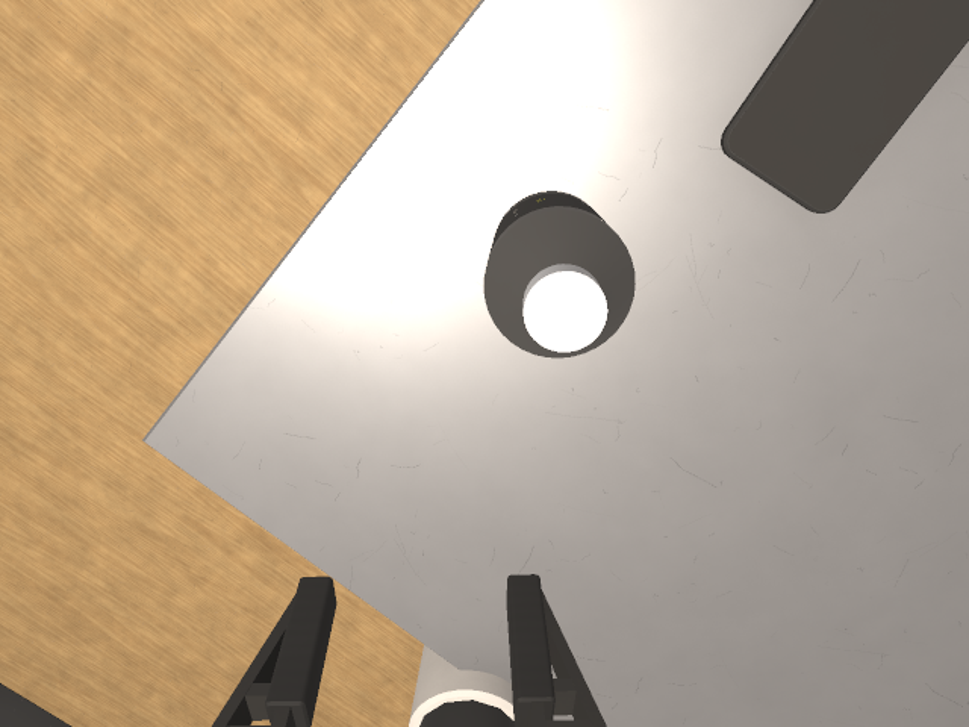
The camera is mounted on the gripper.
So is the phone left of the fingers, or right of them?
right

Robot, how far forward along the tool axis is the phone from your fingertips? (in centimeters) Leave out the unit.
22.9

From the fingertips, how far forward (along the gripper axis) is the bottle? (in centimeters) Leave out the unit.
10.8

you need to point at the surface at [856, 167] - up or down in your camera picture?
up

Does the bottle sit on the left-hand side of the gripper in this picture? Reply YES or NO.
NO

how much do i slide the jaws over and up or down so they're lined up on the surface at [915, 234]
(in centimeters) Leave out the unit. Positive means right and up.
[24.9, 0.2]

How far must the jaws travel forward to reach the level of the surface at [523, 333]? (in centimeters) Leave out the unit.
13.0

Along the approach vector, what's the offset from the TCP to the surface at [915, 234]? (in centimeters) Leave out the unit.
22.0

